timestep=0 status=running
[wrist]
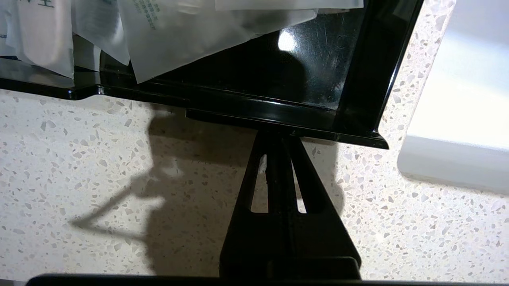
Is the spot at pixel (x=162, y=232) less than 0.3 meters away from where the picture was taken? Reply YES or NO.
YES.
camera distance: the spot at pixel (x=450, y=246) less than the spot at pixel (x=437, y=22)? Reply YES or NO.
NO.
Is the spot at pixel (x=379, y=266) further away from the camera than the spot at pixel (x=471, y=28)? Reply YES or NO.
YES.
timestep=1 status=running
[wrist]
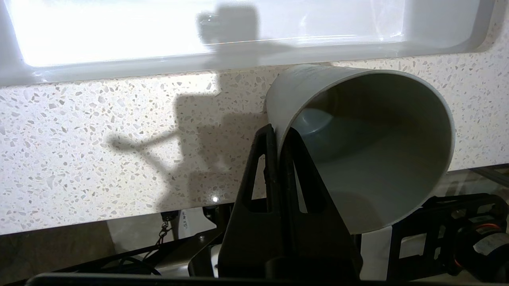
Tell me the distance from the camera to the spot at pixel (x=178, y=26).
The scene depth at the spot at pixel (x=178, y=26) is 0.317 meters.
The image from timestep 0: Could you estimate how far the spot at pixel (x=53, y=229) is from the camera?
The spot at pixel (x=53, y=229) appears at a camera distance of 0.177 meters.
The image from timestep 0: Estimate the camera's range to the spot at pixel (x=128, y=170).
Measured from the camera, the spot at pixel (x=128, y=170) is 0.165 meters away.
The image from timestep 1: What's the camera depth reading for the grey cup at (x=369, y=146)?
The grey cup at (x=369, y=146) sits 0.177 meters from the camera.
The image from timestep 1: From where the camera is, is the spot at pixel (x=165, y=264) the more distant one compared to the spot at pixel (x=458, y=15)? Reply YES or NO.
YES.
